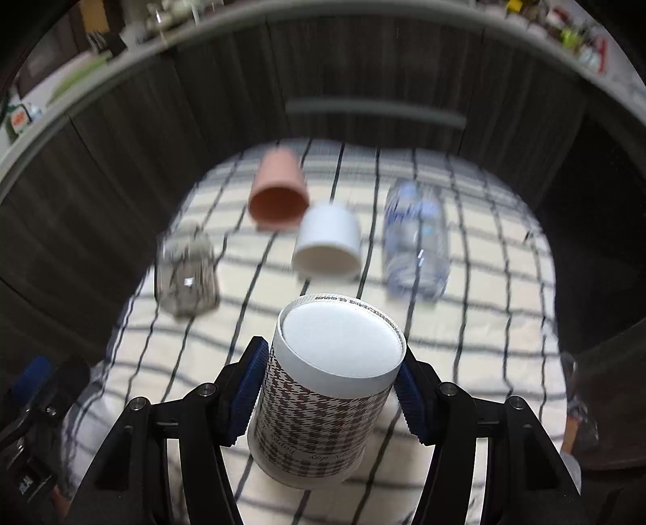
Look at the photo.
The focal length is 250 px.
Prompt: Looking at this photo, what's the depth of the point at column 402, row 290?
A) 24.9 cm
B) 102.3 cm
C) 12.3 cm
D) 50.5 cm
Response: A

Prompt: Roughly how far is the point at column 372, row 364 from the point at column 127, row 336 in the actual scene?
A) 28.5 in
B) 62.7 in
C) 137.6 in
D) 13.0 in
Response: D

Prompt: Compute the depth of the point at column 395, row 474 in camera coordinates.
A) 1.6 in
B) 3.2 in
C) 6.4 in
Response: C

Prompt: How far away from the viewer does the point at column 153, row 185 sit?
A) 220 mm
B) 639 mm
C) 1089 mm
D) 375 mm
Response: B

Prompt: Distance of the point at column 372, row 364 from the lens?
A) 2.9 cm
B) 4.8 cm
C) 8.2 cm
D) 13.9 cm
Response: C

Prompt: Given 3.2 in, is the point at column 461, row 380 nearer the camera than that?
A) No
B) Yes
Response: A

